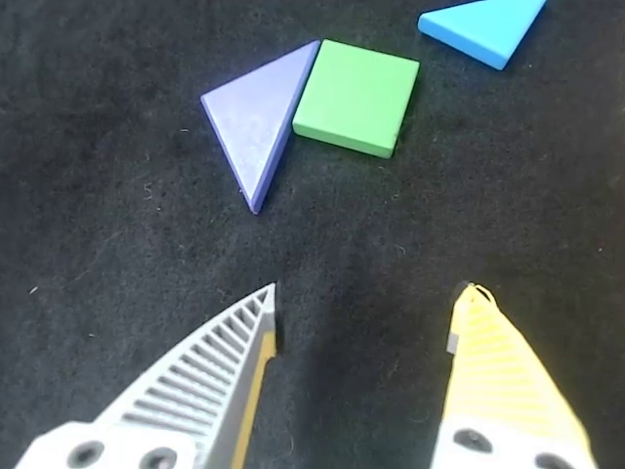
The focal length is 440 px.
Measured from the camera, the surface at (284,69) is 164 millimetres away.
The distance from the camera to the surface at (259,221) is 162 millimetres.
The distance from the camera to the surface at (455,91) is 164 millimetres.
The distance from the camera to the surface at (322,335) is 154 millimetres.
The surface at (279,142) appears at a camera distance of 160 millimetres.
distance from the surface at (419,307) to the surface at (259,221) is roughly 64 millimetres
